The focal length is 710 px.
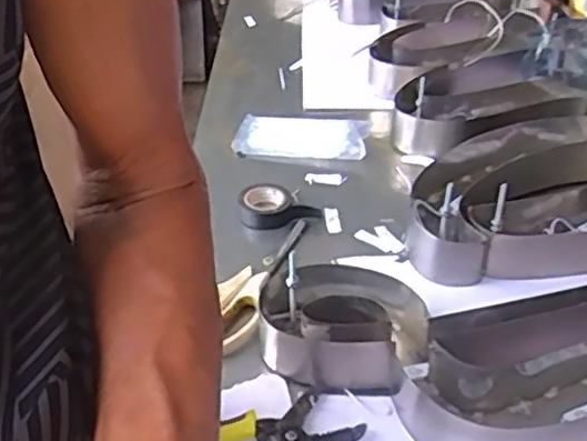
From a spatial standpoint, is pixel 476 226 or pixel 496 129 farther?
pixel 496 129

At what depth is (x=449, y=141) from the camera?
0.869 meters

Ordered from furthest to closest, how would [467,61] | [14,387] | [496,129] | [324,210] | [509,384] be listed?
[467,61], [496,129], [324,210], [509,384], [14,387]

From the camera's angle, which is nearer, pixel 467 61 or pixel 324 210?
pixel 324 210

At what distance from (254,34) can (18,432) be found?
3.336ft

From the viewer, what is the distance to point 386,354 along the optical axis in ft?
1.847

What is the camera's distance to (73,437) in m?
0.298

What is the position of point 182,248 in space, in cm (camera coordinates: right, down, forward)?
(-5.4, 1.3, 34.5)

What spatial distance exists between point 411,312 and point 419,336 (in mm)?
22

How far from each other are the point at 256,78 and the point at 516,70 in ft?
1.209

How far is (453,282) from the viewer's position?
680mm

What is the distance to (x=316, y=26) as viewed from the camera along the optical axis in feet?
4.187

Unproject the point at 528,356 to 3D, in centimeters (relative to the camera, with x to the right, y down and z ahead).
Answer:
(18.5, 10.5, 60.7)

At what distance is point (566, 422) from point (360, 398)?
145mm

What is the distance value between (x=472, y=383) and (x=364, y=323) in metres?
0.092

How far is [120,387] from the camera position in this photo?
1.020 feet

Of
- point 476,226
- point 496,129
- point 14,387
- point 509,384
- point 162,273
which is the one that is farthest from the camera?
point 496,129

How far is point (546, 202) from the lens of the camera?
0.764 metres

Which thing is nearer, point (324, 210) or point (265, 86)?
point (324, 210)

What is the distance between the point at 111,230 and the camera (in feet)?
1.181

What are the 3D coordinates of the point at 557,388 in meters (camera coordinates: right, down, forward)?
(0.196, 0.123, 0.580)

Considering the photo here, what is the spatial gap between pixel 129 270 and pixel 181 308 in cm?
3.2

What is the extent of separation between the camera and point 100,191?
14.33 inches
